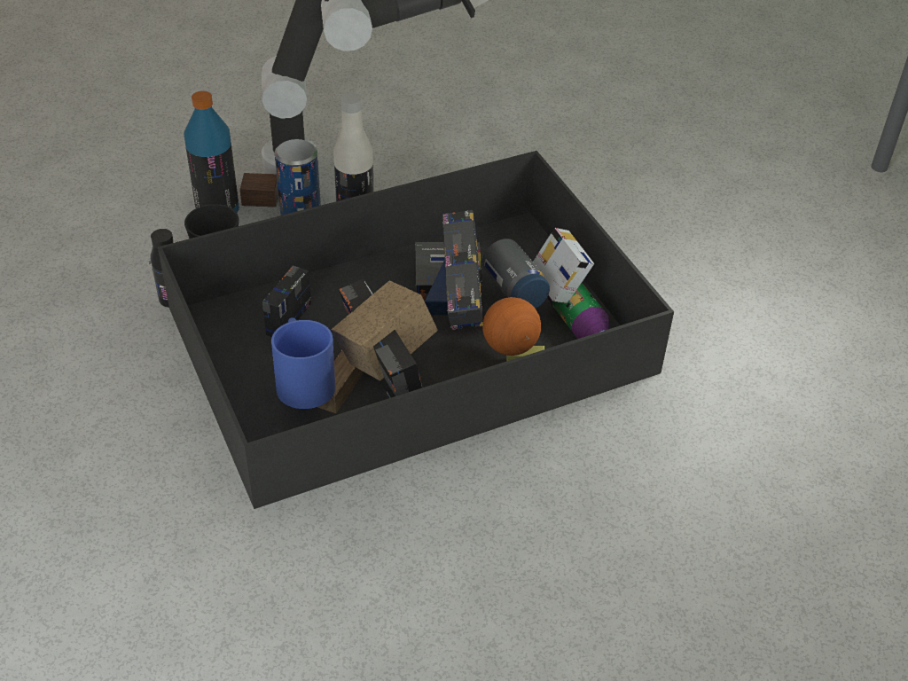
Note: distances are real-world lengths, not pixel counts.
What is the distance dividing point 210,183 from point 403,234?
1.013 ft

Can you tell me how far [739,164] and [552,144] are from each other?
12.67 inches

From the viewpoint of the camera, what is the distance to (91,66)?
2217 mm

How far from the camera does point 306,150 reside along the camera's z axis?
6.035ft

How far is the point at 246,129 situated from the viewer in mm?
2085

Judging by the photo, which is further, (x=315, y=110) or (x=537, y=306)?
(x=315, y=110)

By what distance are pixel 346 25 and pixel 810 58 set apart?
103.6cm

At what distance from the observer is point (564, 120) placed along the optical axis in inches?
83.95

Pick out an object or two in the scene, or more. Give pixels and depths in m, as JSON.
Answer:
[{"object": "block", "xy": [259, 190], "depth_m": 1.908}]

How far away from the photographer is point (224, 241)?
67.25 inches

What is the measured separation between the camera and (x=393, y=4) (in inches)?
68.52

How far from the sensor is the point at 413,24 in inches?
92.77

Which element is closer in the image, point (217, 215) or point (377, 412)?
point (377, 412)

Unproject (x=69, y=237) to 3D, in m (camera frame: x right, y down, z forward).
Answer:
(-0.602, -0.162, 1.865)

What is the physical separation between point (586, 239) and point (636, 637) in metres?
0.632

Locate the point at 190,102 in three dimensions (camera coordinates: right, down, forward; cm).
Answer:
(-47.4, -42.8, 214.1)

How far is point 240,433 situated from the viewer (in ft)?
4.691
